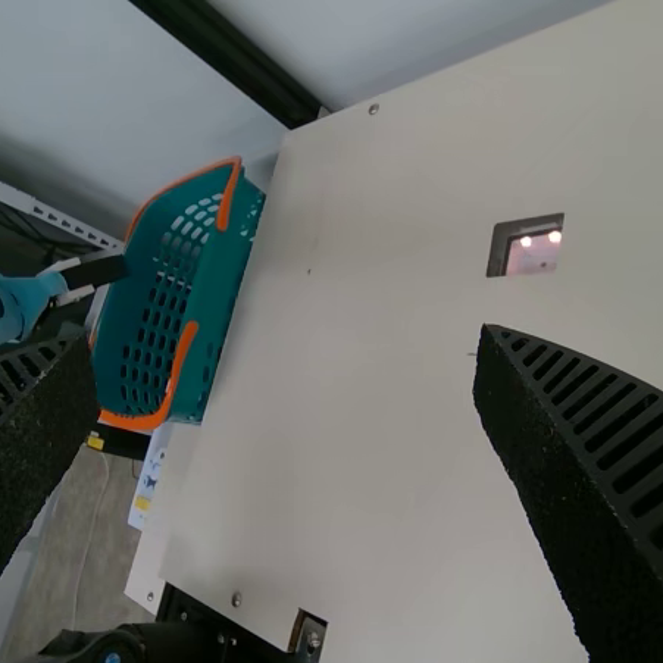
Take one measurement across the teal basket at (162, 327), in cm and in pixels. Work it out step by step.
Actual size: about 39.4 cm
Edges: (133, 429), (207, 168)
Size in the image = sqrt((207 - 133)^2 + (429 - 168)^2) = 271 px
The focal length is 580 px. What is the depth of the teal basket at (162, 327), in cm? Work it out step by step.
Distance = focal length * actual size / size in the image = 580 * 39.4 / 271 = 84.3 cm
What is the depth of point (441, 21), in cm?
62.3
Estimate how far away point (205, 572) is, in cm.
63.1
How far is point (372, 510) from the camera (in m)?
0.50
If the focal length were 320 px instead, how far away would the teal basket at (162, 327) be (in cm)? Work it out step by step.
Distance = focal length * actual size / size in the image = 320 * 39.4 / 271 = 46.5 cm
